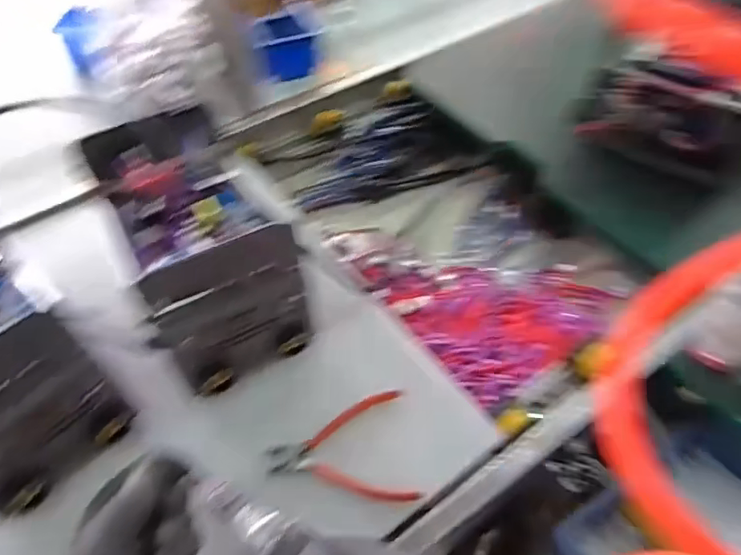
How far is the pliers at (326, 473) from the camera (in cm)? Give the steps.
Opposite edges: (266, 452), (423, 495)
Real size parallel to the image plane ≈ 16.1 cm
Apparent size = sqrt((423 - 266)^2 + (495 - 452)^2) = 163 px
Focal length ≈ 560 px
Distance = focal length * real size / apparent size = 560 * 16.1 / 163 = 55.3 cm
